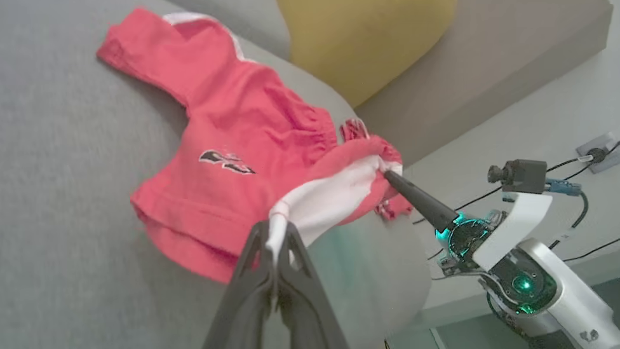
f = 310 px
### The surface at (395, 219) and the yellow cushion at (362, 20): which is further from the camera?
The yellow cushion at (362, 20)

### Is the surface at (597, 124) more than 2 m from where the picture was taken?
Nope

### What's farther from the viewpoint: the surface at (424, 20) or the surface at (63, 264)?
The surface at (424, 20)

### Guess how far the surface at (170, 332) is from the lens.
0.192 m

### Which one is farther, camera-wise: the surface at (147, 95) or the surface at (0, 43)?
The surface at (147, 95)

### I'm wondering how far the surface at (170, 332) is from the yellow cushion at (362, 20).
0.786 m

